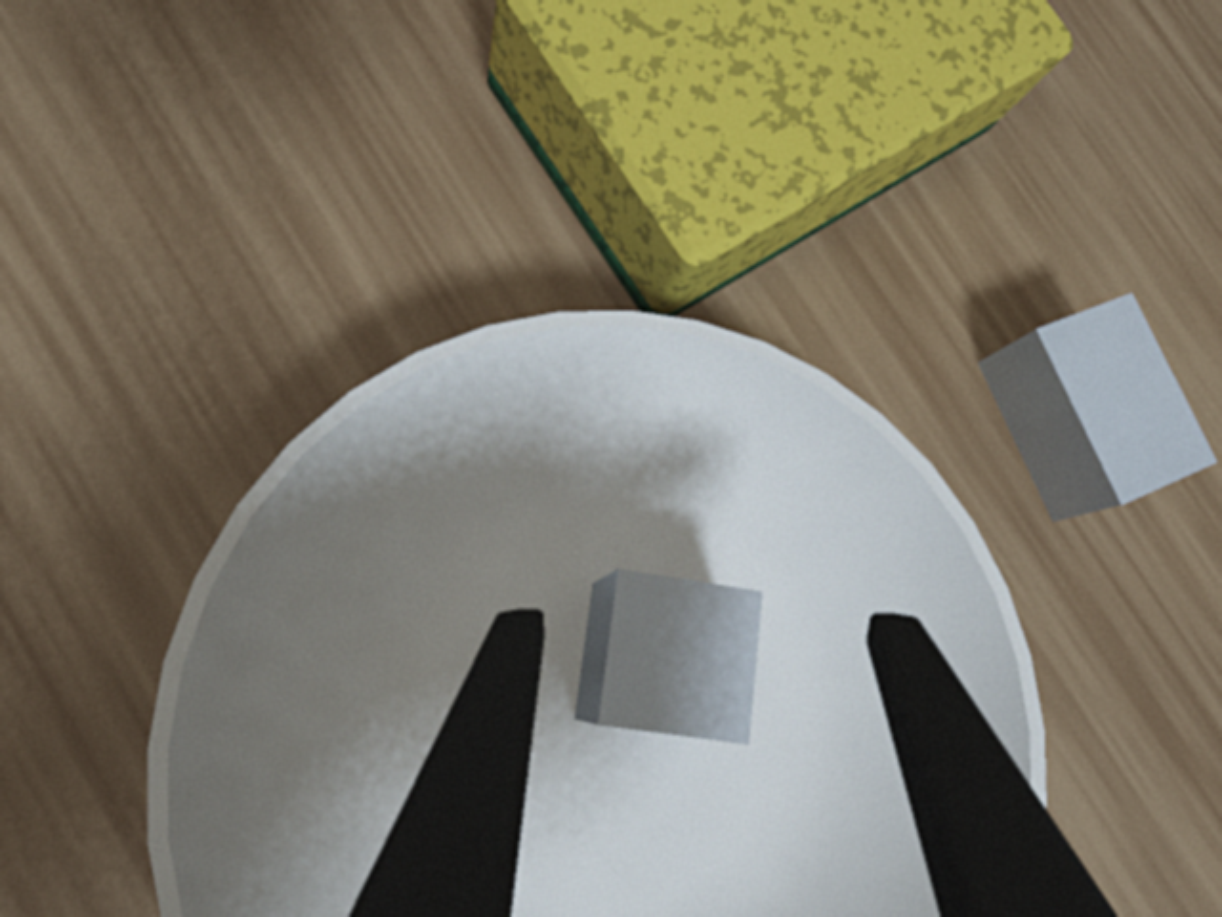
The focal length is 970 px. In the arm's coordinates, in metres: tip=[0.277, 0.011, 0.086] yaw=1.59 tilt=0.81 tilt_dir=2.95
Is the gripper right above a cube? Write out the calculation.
Cube: pixel (671, 656)
Spot straight below the gripper: (651, 637)
Offset right in the picture ≈ 0.003 m
Offset up in the picture ≈ -0.004 m
Picture right, in the arm's axes = (cos(yaw), sin(yaw)) = (cos(1.59), sin(1.59)) = (-0.019, 1.000)
Picture up, in the arm's axes = (-sin(yaw), cos(yaw)) = (-1.000, -0.019)
Move = offset right × picture right + offset up × picture up = 0.003 × (-0.019, 1.000) + (-0.004) × (-1.000, -0.019) = (0.004, 0.003) m
New position = tip + move = (0.277, 0.011) + (0.004, 0.003) = (0.281, 0.014) m
Distance to move = √(0.004² + 0.003²) = 0.005 m
Lined up (within 0.02 m)? 0.005 < 0.02, so yes
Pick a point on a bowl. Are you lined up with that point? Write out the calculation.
Bowl: pixel (535, 516)
Spot straight below the gripper: (651, 637)
Offset right in the picture ≈ -0.019 m
Offset up in the picture ≈ 0.025 m
Picture right, in the arm's axes = (cos(yaw), sin(yaw)) = (cos(1.59), sin(1.59)) = (-0.019, 1.000)
Picture up, in the arm's axes = (-sin(yaw), cos(yaw)) = (-1.000, -0.019)
Move = offset right × picture right + offset up × picture up = -0.019 × (-0.019, 1.000) + 0.025 × (-1.000, -0.019) = (-0.025, -0.019) m
New position = tip + move = (0.277, 0.011) + (-0.025, -0.019) = (0.252, -0.008) m
Distance to move = √((-0.025)² + (-0.019)²) = 0.031 m
Lined up (within 0.02 m)? 0.031 ≥ 0.02, so no
